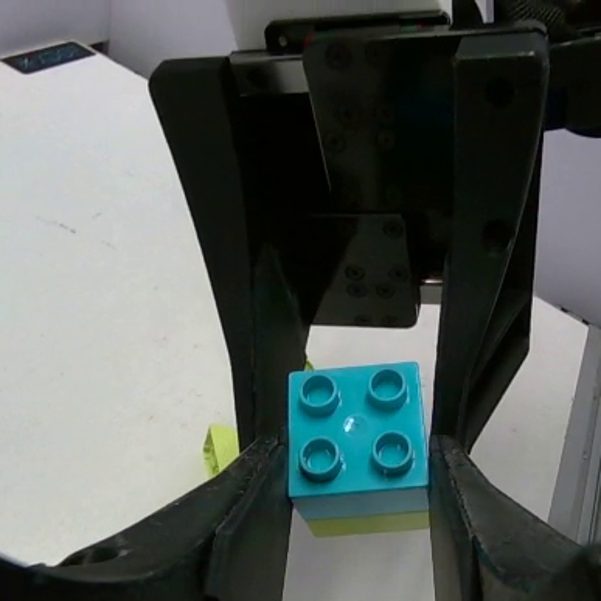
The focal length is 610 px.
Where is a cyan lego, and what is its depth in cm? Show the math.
Position in the image: (356, 418)
Endpoints: (350, 368), (362, 516)
Apparent span = √((362 − 350)² + (516 − 368)²) = 148 px
True span ≈ 3.5 cm
Distance = focal length × true span / apparent span = 610 × 3.5 / 148 = 14.4 cm
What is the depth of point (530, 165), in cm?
14.2
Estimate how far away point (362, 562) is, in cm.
40.9
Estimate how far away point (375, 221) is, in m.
0.190
